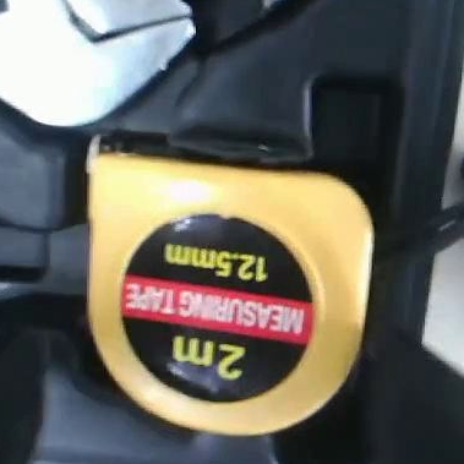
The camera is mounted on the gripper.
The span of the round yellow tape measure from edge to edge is 5.8 centimeters.
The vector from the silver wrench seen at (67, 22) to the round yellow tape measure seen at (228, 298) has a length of 6.5 centimeters.
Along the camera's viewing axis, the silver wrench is 12.3 centimeters out.
